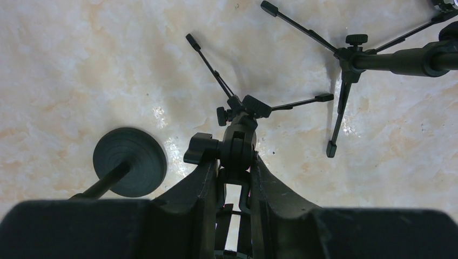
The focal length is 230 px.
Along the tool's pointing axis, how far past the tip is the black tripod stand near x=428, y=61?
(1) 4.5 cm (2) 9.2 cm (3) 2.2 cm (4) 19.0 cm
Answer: (1) 4.5 cm
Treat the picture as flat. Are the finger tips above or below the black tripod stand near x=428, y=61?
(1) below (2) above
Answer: (1) below
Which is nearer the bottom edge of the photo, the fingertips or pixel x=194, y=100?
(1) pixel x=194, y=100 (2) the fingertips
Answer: (2) the fingertips
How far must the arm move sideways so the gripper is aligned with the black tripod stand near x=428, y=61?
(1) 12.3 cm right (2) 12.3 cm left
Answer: (1) 12.3 cm right
